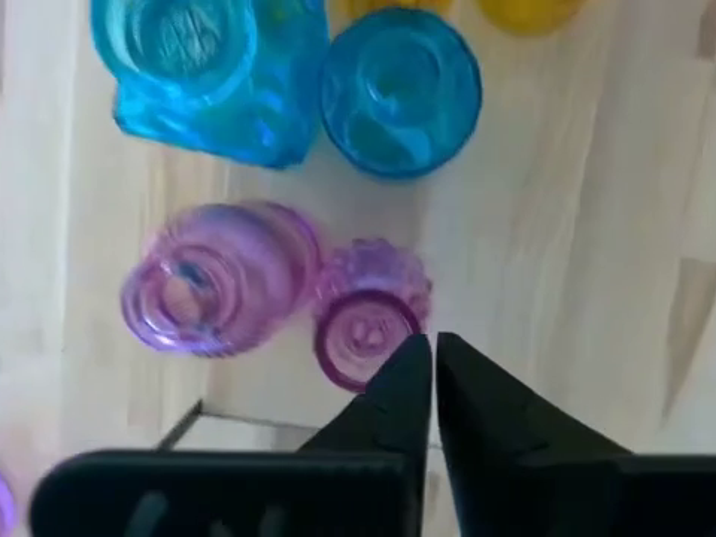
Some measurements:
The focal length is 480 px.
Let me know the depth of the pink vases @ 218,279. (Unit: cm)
Approximately 16.7 centimeters
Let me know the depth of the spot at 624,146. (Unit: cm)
Approximately 29.8 centimeters
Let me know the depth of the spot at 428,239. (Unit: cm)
Approximately 26.9 centimeters
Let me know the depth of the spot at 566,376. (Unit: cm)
Approximately 31.9 centimeters
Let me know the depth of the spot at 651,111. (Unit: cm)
Approximately 29.4 centimeters
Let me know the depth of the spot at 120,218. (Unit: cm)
Approximately 32.3 centimeters
